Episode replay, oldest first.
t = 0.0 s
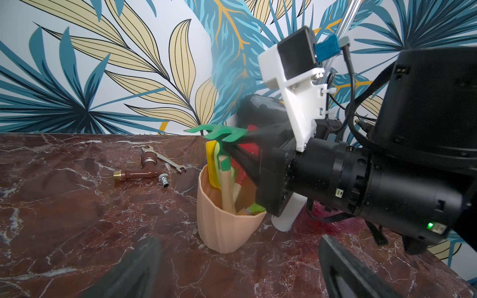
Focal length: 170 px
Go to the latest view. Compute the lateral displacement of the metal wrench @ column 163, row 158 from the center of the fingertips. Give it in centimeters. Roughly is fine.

left by 21 centimeters

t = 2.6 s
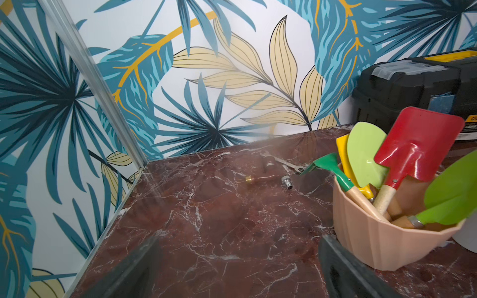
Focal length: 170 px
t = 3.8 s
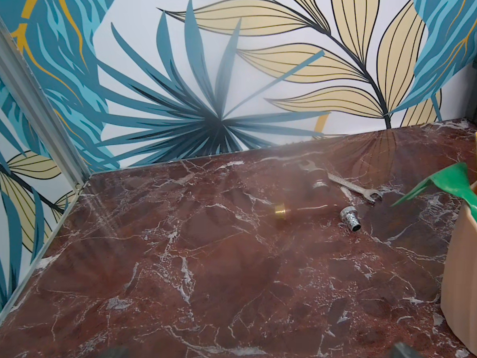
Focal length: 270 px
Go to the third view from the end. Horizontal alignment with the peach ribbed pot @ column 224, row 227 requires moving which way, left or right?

left

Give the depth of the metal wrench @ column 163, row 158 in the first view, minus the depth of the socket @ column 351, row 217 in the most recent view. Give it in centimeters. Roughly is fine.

11 centimeters

